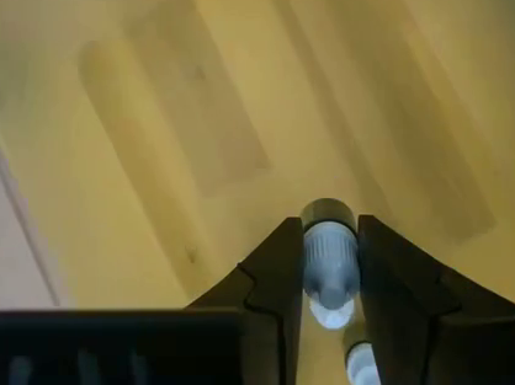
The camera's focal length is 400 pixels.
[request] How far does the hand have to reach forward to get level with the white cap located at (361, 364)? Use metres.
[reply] 0.024 m
